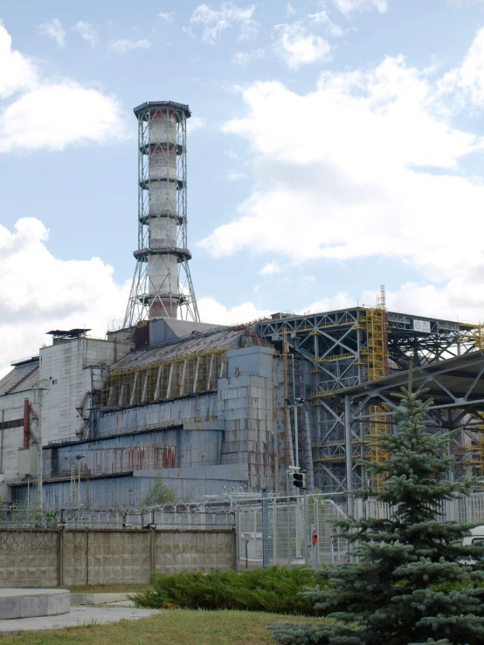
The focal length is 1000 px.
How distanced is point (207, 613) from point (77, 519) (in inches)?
1019

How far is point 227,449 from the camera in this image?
79.2m

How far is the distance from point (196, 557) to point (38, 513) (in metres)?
21.1

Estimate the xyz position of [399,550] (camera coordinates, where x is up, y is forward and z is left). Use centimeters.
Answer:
(-313, 1373, -217)

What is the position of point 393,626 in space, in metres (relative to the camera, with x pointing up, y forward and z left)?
(-4.29, 14.12, -2.14)

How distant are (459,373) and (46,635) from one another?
32882 mm

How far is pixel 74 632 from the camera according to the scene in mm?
17562

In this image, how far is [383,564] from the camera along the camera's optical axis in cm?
1399

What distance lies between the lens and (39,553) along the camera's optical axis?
3397cm

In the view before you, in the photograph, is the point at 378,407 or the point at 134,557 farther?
the point at 378,407

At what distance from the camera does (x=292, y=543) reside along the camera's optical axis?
37.7 m

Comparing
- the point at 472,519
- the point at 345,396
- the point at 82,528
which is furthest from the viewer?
the point at 345,396

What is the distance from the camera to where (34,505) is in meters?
62.1

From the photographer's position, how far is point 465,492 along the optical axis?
1469cm

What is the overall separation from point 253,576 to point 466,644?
9.82 m

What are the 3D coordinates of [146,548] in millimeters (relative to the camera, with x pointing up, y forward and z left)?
(-8385, 37031, 3545)

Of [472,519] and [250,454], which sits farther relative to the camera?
[250,454]

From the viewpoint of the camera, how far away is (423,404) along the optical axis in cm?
1472

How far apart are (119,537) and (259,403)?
44.0 meters

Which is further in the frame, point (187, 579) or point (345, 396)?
point (345, 396)

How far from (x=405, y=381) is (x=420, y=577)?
33053 millimetres

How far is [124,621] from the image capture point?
19000 millimetres

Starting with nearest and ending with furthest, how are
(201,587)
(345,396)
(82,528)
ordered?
(201,587), (82,528), (345,396)
